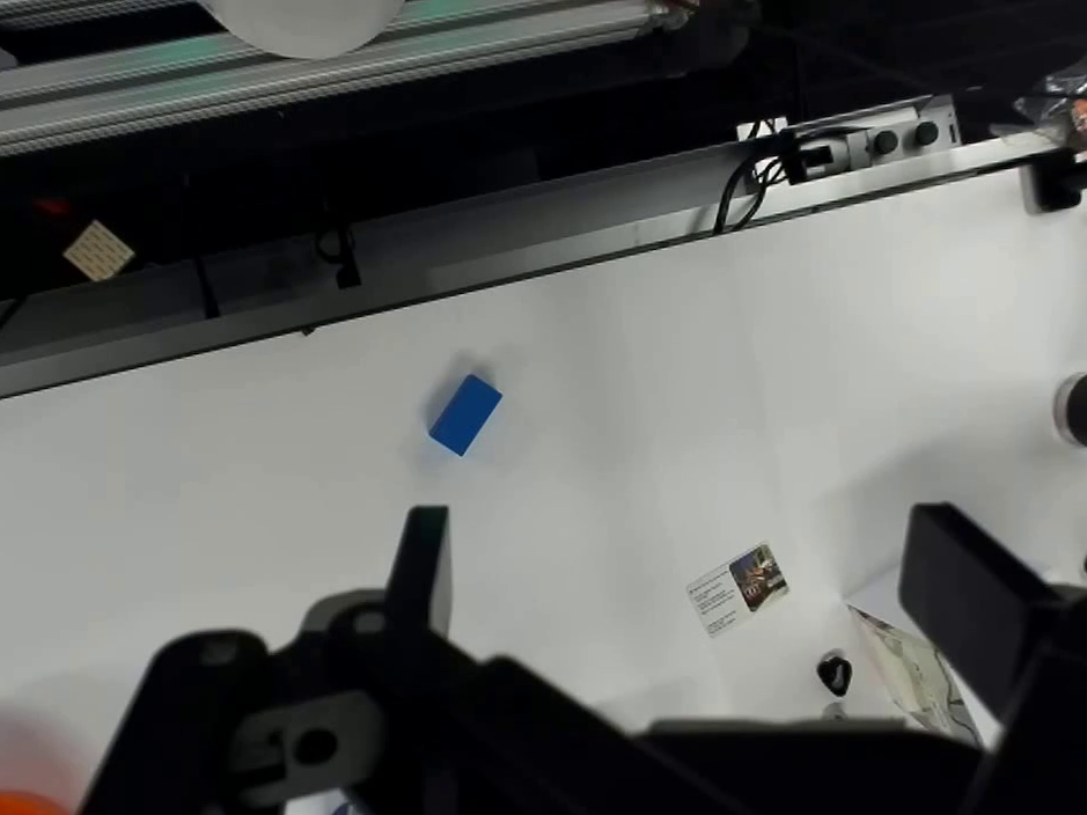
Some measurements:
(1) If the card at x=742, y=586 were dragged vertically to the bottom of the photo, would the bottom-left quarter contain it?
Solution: no
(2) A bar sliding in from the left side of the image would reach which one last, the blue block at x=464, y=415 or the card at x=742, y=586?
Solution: the card
